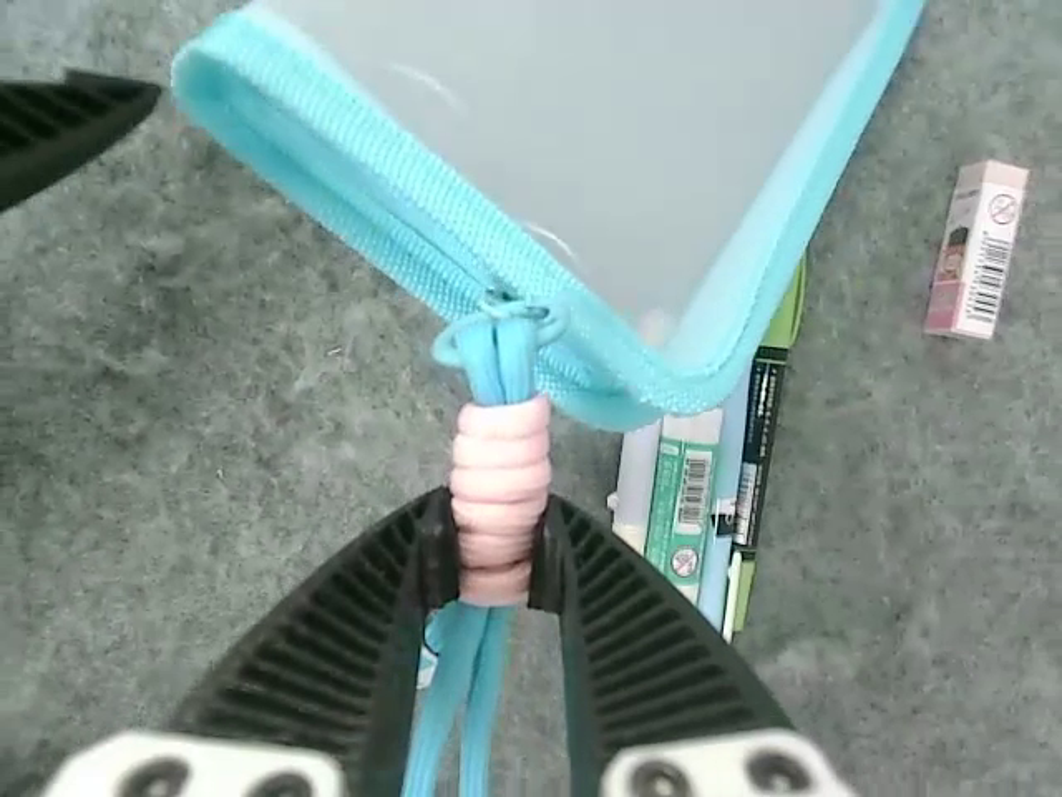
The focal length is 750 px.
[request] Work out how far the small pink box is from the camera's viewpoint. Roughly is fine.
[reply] 26 centimeters
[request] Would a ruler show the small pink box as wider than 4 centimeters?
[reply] No
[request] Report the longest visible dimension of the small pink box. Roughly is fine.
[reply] 6 centimeters
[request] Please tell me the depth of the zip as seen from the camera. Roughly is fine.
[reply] 12 centimeters
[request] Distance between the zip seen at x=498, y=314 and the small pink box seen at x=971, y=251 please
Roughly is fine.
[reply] 22 centimeters
